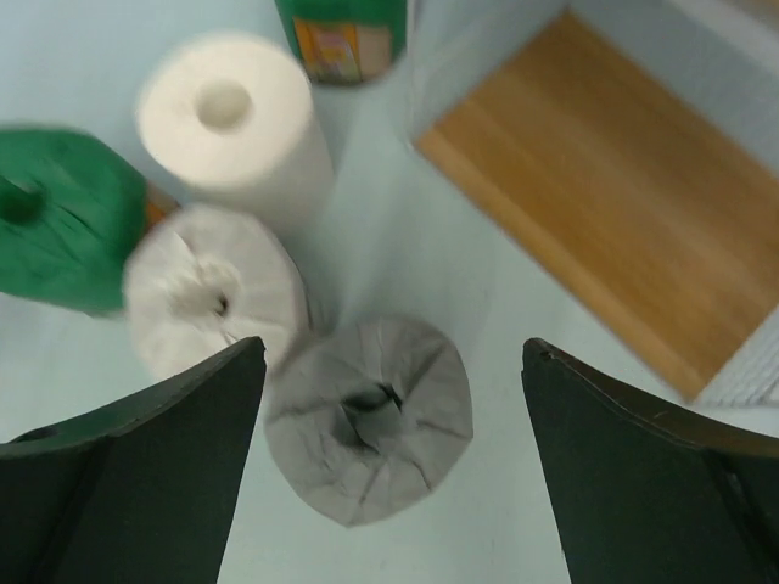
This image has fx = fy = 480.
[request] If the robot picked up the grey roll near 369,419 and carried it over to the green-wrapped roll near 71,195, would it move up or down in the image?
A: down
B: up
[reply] B
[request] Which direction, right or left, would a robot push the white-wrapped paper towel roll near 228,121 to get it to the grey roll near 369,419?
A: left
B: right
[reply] B
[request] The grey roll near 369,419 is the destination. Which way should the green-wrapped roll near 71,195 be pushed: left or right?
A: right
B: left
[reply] A
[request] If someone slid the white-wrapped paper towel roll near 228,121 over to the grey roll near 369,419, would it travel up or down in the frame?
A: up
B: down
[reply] B
